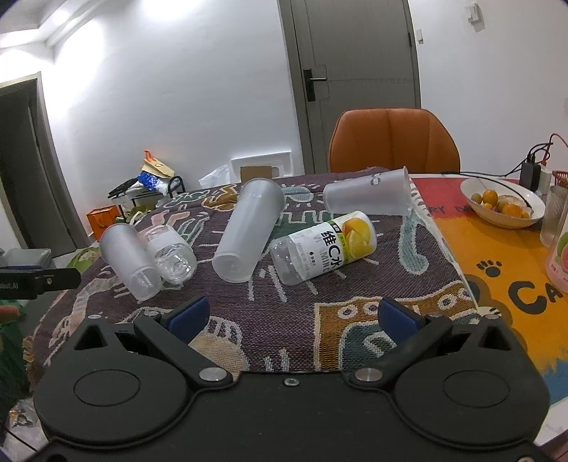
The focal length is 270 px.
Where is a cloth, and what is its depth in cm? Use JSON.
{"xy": [501, 262], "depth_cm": 30.6}
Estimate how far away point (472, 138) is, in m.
0.986
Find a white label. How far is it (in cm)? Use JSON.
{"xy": [326, 246], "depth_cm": 31.3}
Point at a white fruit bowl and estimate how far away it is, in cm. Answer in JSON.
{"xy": [470, 186], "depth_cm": 46.7}
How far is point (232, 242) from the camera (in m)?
0.351
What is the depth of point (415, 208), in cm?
43.9
